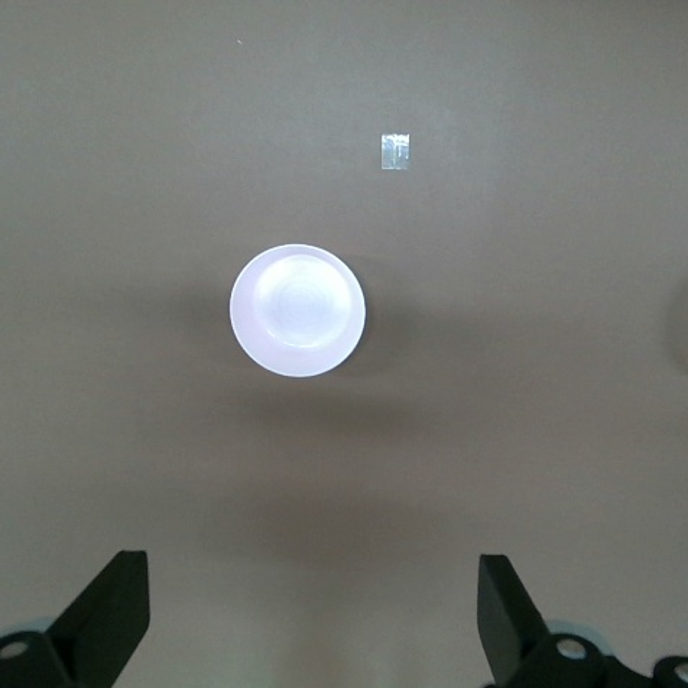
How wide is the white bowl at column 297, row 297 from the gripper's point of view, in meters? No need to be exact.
My estimate is 0.13 meters.
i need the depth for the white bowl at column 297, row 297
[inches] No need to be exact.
Maybe 21 inches.
